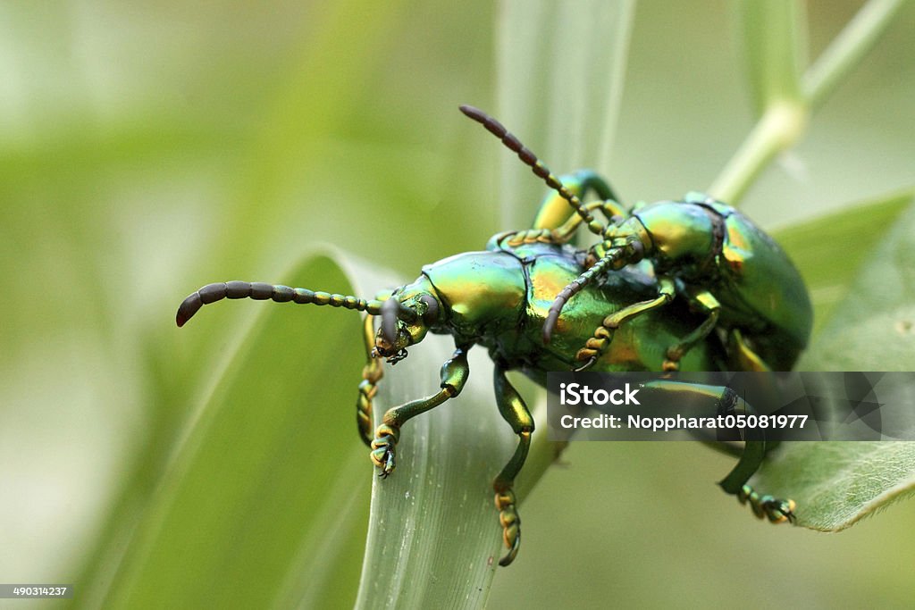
[request] From the camera, how far is the mating beetle pair at (x=583, y=312)? No need to be exact.
[reply] Close to 2 inches.
[request] So how far away from us is pixel (x=661, y=346) in this picture? No need to be exact.
[reply] It's 2 inches away.
[request] In this image, is pixel (x=751, y=438) over 1 inch away from the camera? Return a boolean.
[reply] true
[request] So how far away from us is pixel (x=528, y=243) in this picture? No need to be exact.
[reply] 2 inches.
